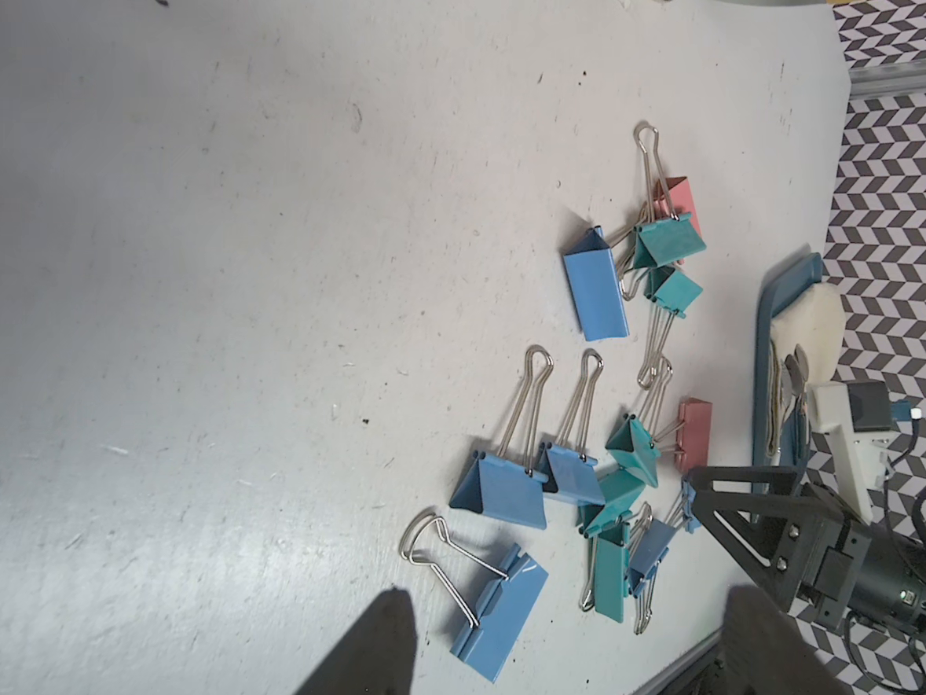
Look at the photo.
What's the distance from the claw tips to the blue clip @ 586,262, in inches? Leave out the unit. 7.8
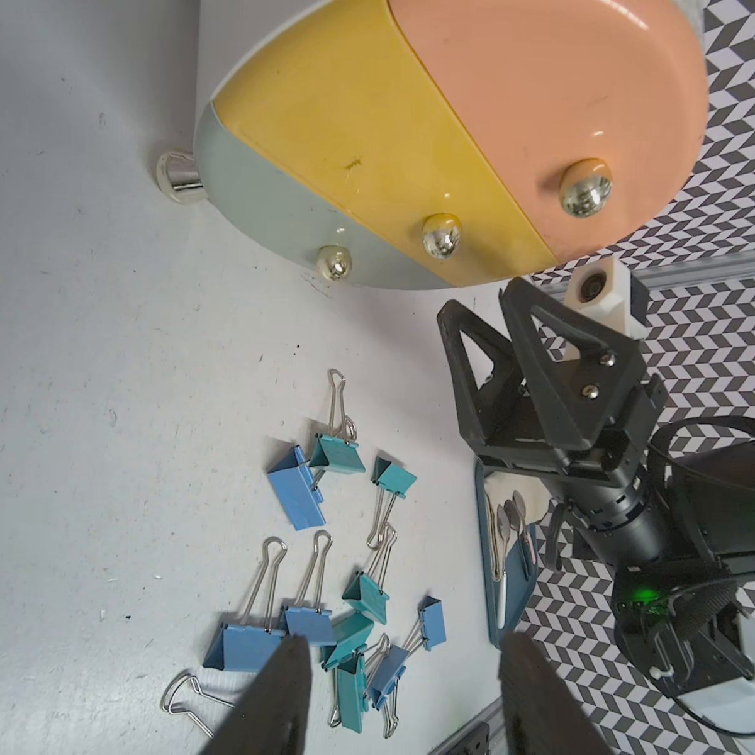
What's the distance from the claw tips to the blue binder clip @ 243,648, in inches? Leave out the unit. 8.8
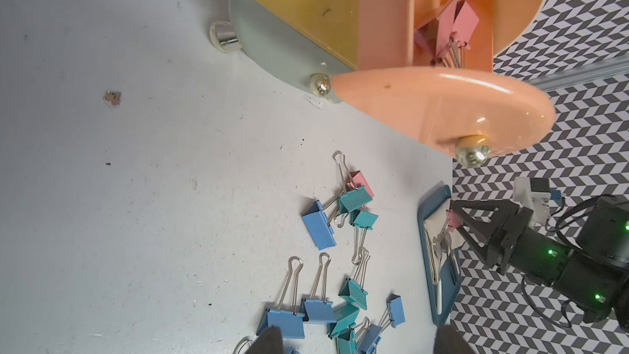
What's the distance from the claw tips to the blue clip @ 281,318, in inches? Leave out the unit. 8.4
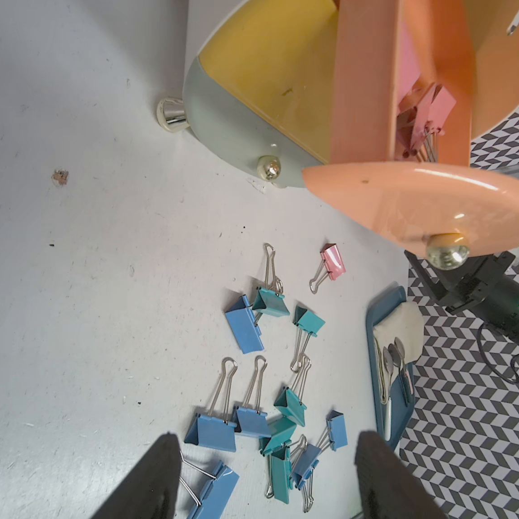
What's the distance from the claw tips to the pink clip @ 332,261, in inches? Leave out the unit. 16.4
